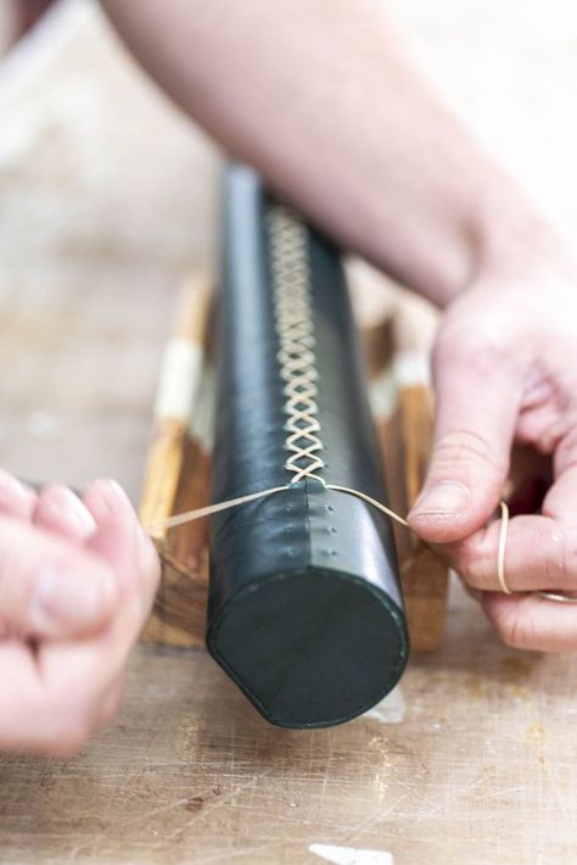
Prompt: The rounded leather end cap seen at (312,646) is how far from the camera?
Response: About 477 mm.

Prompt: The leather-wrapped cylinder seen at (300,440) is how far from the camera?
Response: About 537 mm.

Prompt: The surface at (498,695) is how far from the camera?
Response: About 548 mm.

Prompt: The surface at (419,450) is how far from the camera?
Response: About 615 mm.

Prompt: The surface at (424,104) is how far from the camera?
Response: About 689 mm.

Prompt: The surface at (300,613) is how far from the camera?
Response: About 472 mm.

